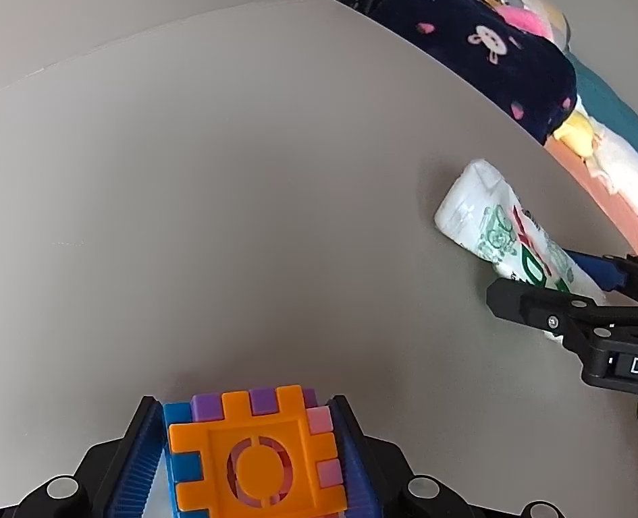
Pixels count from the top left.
Question: please estimate depth for the crumpled white plastic bottle at (493, 222)
Answer: approximately 18.4 centimeters

Question: How much distance separates the camera from the spot at (116, 66)?
Answer: approximately 20.5 centimeters

Question: the depth at the white table at (108, 189)?
Answer: approximately 15.6 centimeters

Question: What's the 3D distance the crumpled white plastic bottle at (493, 222) to the white table at (108, 189)?
Answer: approximately 17.1 centimeters

Question: Looking from the camera, how much further away is the spot at (25, 132) than the spot at (61, 506)?
Answer: approximately 10.3 centimeters

